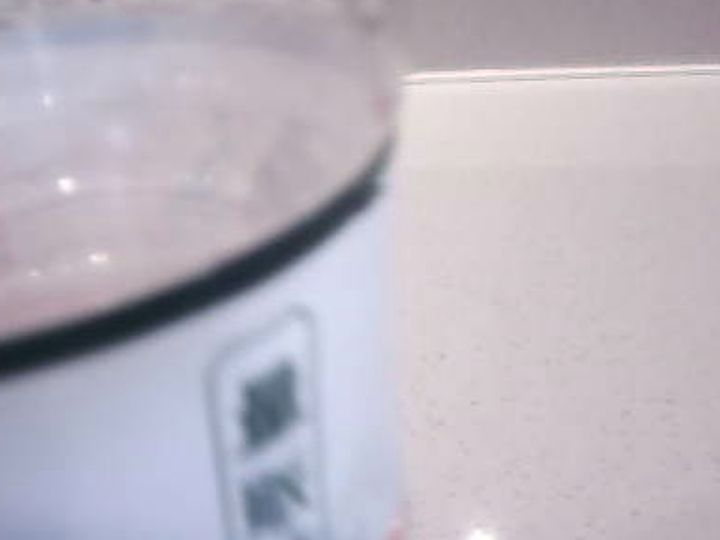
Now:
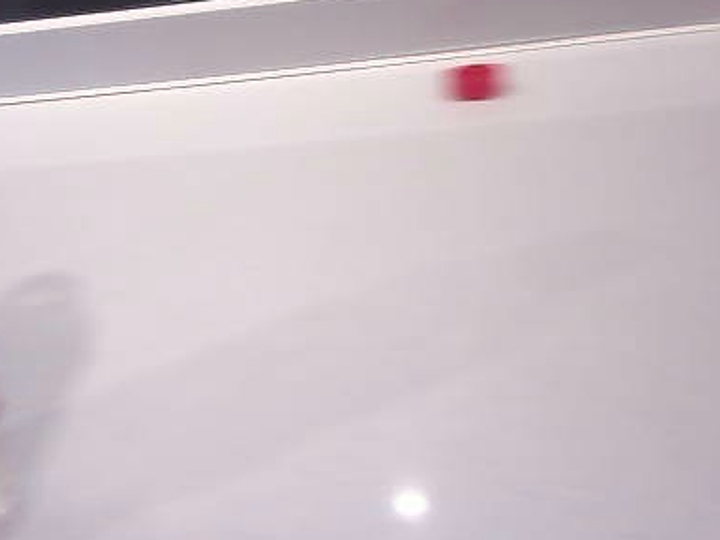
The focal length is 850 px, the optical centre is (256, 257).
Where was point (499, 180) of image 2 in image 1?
out of view
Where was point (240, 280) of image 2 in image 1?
[646, 421]
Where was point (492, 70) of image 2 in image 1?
out of view
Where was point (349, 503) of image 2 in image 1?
out of view
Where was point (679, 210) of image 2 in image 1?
out of view
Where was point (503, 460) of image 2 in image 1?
out of view
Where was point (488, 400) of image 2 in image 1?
out of view
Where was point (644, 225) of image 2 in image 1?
out of view
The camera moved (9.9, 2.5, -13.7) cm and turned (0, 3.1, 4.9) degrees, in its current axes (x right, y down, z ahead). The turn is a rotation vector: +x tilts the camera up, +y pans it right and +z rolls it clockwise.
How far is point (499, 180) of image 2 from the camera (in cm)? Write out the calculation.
Match in image 1: out of view, so can't triangulate
Estimated depth ≈ 41.7 cm
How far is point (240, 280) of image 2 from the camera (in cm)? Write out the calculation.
Match in image 1: (646, 421)
Lens distortion: small
Without the rotation = (646, 421) rotated by (0, -3.1, -4.9) degrees = (604, 386)
Parallax in x = 604 − 240 = 364 px
Pixels from centre = 604 − 256 = 348 px
Depth = (focal length × move right − pixels from centre × move ahead) / parallax = (850 × 9.9 − 348 × (-13.7)) / 364 = (8415 − (-4767.6)) / 364 = 13182.6 / 364 = 36.2 cm
